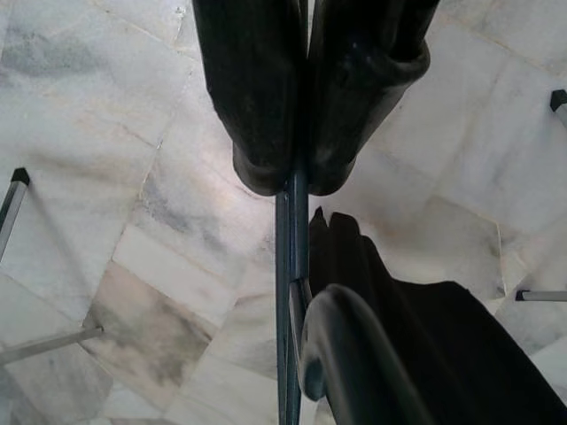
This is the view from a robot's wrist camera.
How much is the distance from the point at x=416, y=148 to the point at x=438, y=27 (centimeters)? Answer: 21.2 cm.
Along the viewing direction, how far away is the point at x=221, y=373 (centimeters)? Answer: 95.4 cm.
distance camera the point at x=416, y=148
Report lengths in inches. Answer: 27.5 in.
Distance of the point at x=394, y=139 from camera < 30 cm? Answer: Nope.
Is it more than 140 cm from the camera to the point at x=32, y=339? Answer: Nope.
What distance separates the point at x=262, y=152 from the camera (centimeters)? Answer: 7.3 cm.
